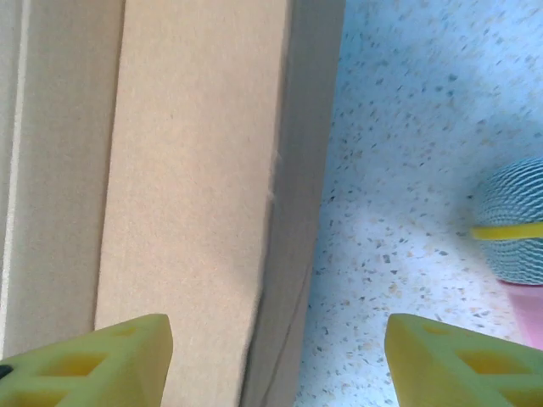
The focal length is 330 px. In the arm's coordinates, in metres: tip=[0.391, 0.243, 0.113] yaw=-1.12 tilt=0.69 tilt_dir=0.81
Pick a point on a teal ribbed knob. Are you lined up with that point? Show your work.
Teal ribbed knob: at (519, 199)
Where the gripper would land if lowered vertically: (326, 298)
Error right in the picture ≈ 0.084 m
Error up in the picture ≈ 0.042 m
Picture right, in the arm's axes = (cos(yaw), sin(yaw)) = (cos(-1.12), sin(-1.12)) = (0.436, -0.900)
Picture up, in the arm's axes = (-sin(yaw), cos(yaw)) = (0.900, 0.436)
Move = error right · picture right + error up · picture up = 0.084 · (0.436, -0.900) + 0.042 · (0.900, 0.436) = (0.074, -0.057) m
New position = tip + move = (0.391, 0.243) + (0.074, -0.057) = (0.465, 0.186) m
Length of the move = √(0.074² + (-0.057)²) = 0.093 m
Lined up (within 0.02 m)? 0.093 ≥ 0.02, so no
